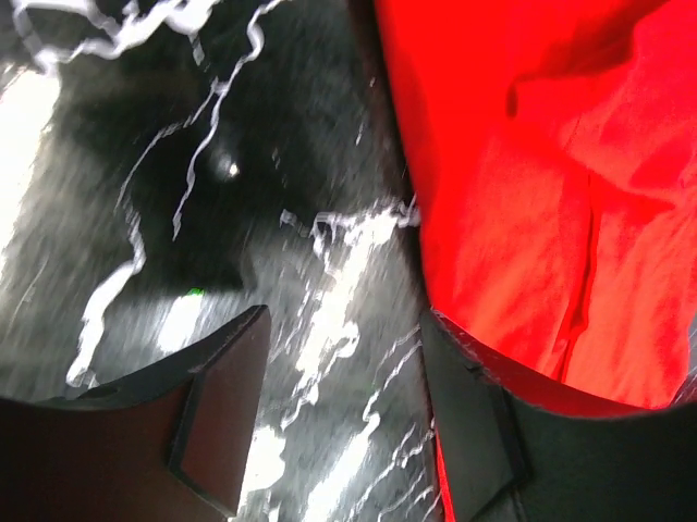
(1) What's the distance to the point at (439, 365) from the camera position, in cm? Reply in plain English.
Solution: About 13.0 cm.
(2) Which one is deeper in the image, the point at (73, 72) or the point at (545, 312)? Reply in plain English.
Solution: The point at (545, 312) is the more distant one.
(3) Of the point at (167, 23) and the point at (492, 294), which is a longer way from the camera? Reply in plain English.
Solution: That would be the point at (492, 294).
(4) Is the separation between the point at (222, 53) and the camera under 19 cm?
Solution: yes
